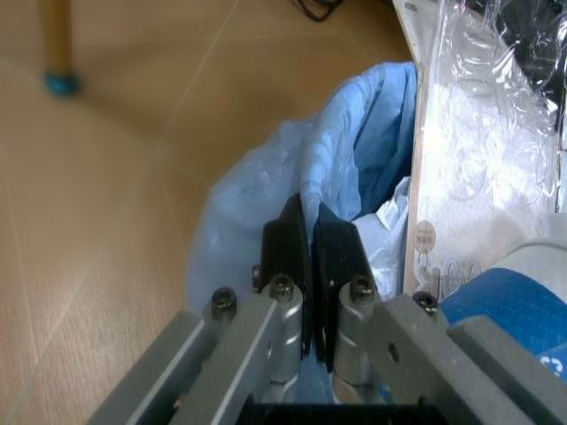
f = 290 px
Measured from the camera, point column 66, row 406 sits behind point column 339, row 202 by 0.09 metres.
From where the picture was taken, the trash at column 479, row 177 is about 0.17 metres away.
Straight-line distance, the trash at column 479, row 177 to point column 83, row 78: 0.43 metres.
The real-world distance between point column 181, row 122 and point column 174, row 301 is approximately 0.18 metres.
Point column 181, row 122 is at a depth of 0.39 metres.
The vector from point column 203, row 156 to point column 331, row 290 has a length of 0.33 metres.
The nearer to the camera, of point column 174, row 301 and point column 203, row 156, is point column 174, row 301.
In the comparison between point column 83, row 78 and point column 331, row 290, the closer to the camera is point column 331, row 290.
